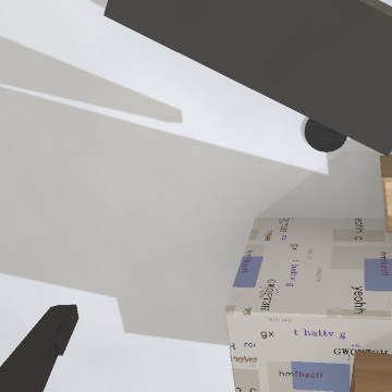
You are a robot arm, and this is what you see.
### Move the jaws to point at the coin: how far each way?
A. 33 mm to the right, then 17 mm up B. 33 mm to the left, then 17 mm up
A.

### aligned with the box located at column 342, row 302 within 20 mm?
A. No B. Yes
A.

### how far till the fingertips are even with the coin
A. 25 mm B. 103 mm C. 51 mm
B.

### How far ahead of the fingertips is the box located at column 342, row 302, measured along the gripper's pointing direction?
A. 26 mm B. 38 mm C. 83 mm D. 56 mm
B.

